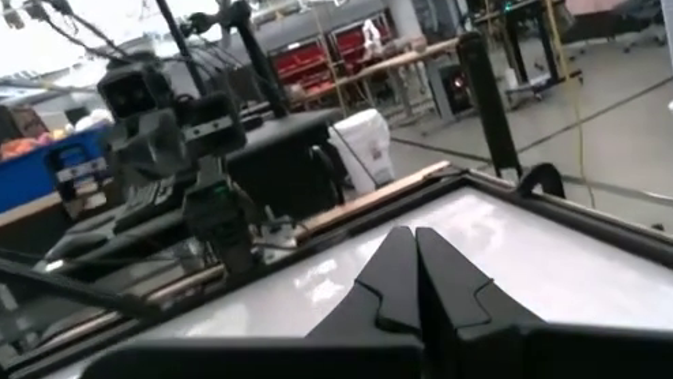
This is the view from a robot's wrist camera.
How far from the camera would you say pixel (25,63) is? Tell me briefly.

376.1 cm, roughly.

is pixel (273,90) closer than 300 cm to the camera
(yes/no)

Yes

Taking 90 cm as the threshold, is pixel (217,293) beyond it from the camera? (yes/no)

No

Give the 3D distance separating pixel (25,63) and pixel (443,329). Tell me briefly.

About 466.4 cm, straight-line.

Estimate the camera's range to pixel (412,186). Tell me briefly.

That's 83.5 cm.

